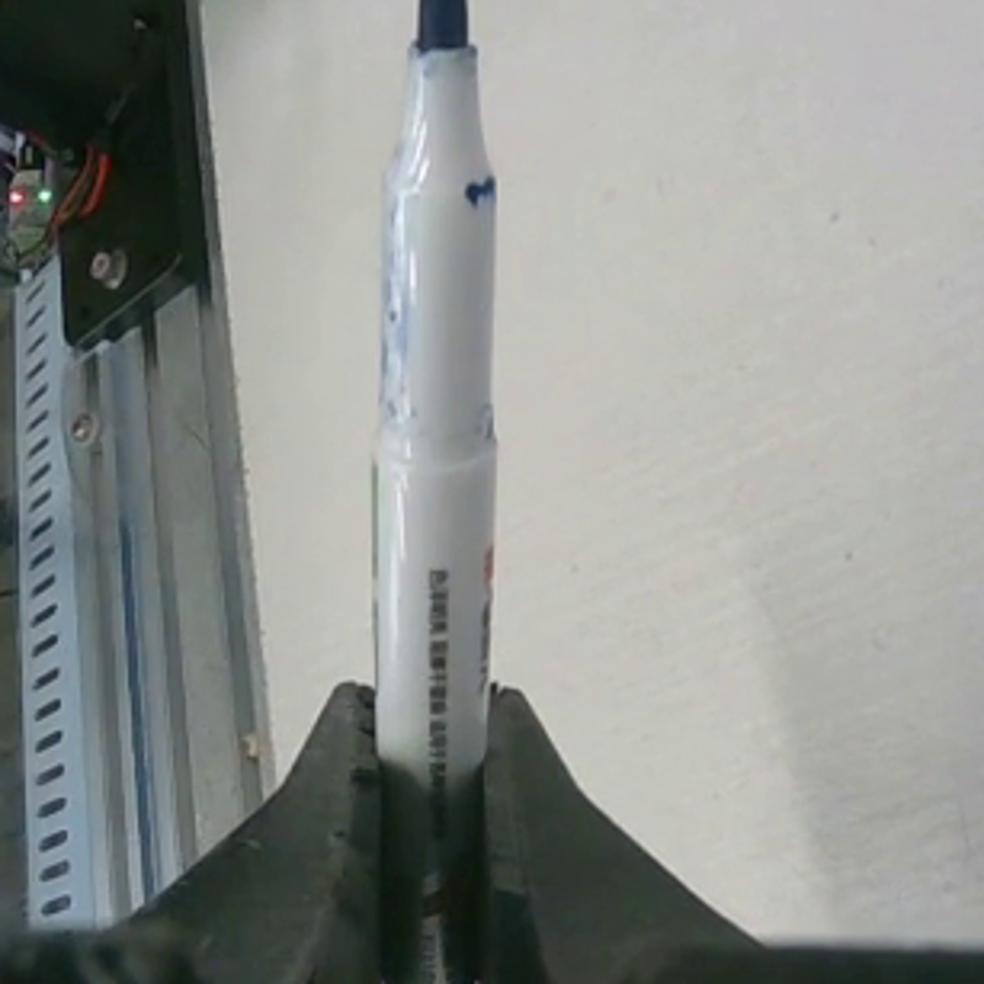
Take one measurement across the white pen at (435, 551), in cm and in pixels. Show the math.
Actual span ~ 1.0 cm
Edge pixels: (373, 551), (492, 551)
Apparent span = 492 - 373 = 119 px
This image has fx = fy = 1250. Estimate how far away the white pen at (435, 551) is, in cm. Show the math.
Depth = focal length * actual span / apparent span = 1250 * 1.0 / 119 = 10.5 cm
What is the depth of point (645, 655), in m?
0.267
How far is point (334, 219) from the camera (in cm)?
36.3
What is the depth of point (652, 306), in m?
0.282
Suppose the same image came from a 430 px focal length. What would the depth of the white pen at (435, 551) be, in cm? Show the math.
Depth = focal length * actual span / apparent span = 430 * 1.0 / 119 = 3.6 cm
